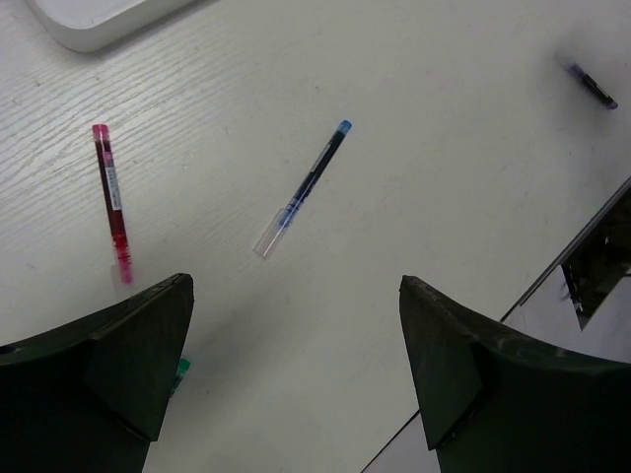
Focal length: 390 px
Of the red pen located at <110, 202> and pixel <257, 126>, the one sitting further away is pixel <257, 126>.
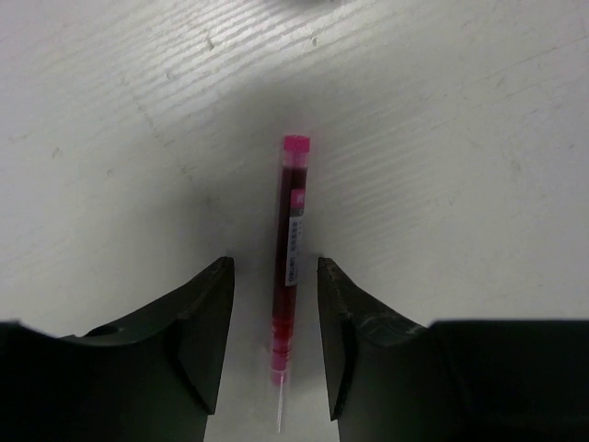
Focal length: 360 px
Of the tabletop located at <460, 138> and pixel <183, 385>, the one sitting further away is the tabletop located at <460, 138>.
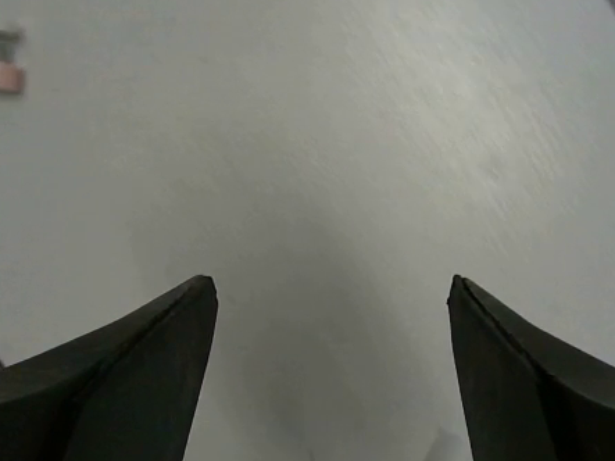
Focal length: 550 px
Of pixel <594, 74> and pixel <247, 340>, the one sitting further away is pixel <247, 340>.
